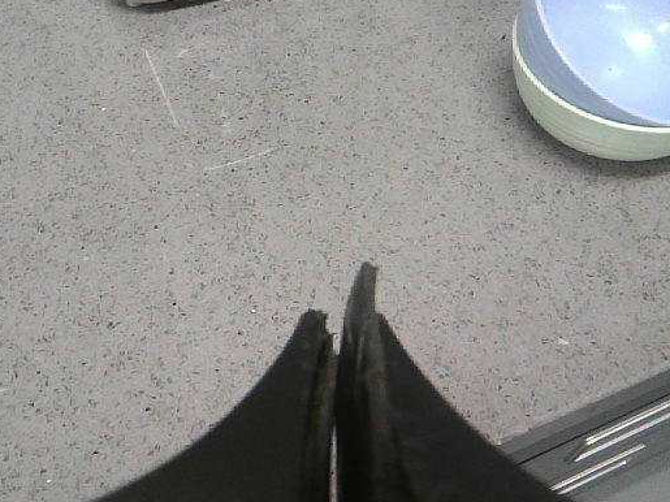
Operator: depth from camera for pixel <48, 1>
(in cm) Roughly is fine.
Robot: Close to 48 centimeters.
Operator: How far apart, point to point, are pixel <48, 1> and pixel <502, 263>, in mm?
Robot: It's about 387 millimeters.
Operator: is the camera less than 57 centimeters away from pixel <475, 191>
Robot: yes
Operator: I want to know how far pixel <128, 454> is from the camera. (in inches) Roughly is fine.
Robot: Maybe 12 inches.
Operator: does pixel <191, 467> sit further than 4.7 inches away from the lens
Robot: no
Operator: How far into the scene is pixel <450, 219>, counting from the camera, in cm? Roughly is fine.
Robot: 36 centimeters, roughly.
